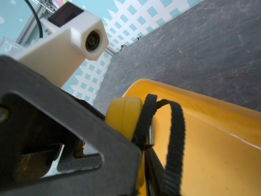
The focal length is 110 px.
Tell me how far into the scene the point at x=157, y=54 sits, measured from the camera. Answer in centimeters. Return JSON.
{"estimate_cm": 32.2}
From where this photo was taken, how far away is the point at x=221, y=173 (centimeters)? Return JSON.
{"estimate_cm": 13.3}
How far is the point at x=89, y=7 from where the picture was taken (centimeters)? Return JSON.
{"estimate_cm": 46.8}
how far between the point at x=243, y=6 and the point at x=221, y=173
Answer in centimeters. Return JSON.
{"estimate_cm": 24.2}
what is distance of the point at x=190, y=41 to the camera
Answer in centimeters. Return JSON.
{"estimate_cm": 24.3}
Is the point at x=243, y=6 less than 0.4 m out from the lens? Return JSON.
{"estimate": true}
